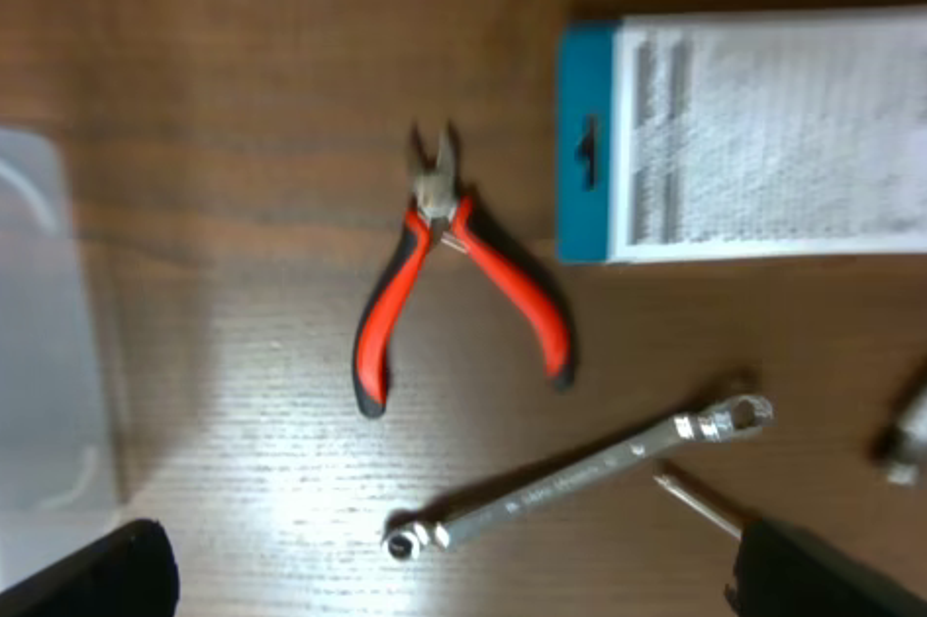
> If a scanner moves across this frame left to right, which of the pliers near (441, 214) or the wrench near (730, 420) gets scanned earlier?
the pliers
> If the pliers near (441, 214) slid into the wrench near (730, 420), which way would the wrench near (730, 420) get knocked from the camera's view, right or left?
right
